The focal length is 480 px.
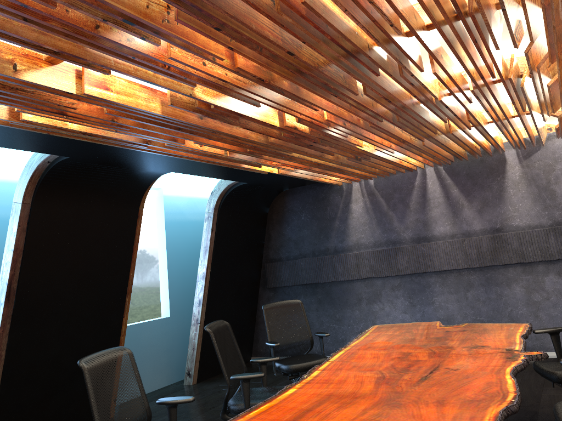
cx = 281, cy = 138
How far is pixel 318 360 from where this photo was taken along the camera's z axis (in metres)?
5.52

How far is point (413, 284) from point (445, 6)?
6.06 metres

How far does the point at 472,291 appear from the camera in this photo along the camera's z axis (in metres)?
7.32

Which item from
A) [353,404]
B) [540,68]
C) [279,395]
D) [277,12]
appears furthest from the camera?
[540,68]

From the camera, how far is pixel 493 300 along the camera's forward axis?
7.14 m

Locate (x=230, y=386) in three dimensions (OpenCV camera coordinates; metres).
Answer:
(-0.43, 2.12, 4.12)

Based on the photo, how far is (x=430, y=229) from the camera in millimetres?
7784

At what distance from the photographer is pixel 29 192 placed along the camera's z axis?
5.29m

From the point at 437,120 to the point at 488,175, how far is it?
104 inches

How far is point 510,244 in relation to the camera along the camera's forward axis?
7133mm

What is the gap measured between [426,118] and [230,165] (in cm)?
238

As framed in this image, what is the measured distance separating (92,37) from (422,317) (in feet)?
22.7

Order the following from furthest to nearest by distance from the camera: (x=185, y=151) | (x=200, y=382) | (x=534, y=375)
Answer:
1. (x=200, y=382)
2. (x=534, y=375)
3. (x=185, y=151)

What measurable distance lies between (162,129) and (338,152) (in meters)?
2.47

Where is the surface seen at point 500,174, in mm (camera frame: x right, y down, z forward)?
(3361, 547, 7377)

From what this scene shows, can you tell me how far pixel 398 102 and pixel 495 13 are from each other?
143 centimetres

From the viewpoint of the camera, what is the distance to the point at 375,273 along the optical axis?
810cm

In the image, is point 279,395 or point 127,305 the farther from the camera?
point 127,305

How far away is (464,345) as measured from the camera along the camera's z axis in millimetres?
4160

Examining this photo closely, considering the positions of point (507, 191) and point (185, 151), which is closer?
point (185, 151)

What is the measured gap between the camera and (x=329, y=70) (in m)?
3.45

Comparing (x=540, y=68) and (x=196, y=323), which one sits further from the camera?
(x=196, y=323)

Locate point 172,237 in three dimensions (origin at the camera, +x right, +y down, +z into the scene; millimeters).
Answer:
(-1973, 1800, 8717)
